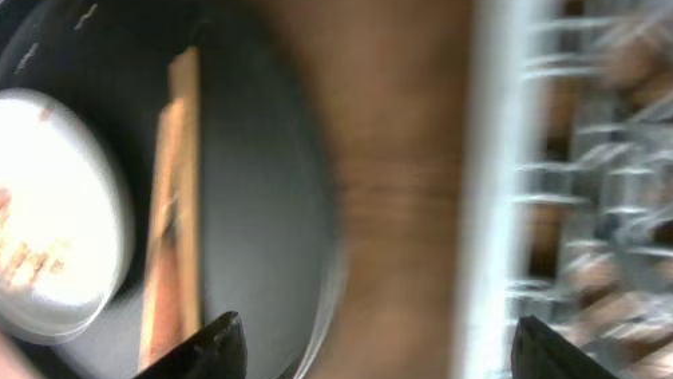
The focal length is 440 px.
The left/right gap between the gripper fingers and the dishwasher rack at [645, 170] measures 12.6 centimetres right.
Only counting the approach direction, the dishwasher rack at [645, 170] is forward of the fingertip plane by 11.2 centimetres.
